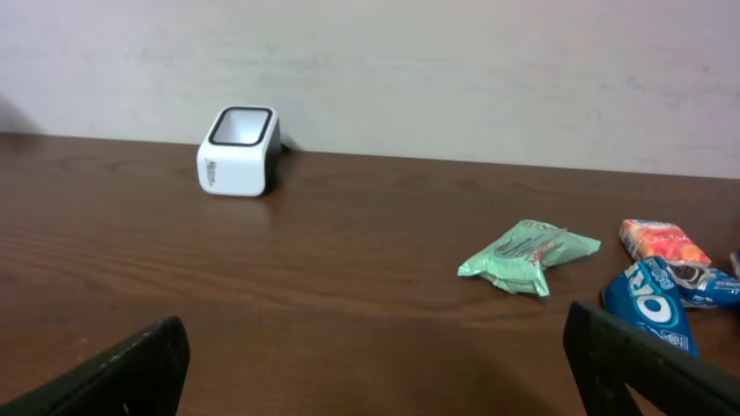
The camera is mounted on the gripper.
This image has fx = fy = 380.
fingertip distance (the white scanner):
41.3 centimetres
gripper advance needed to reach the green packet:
23.4 centimetres
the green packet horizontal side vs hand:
Right
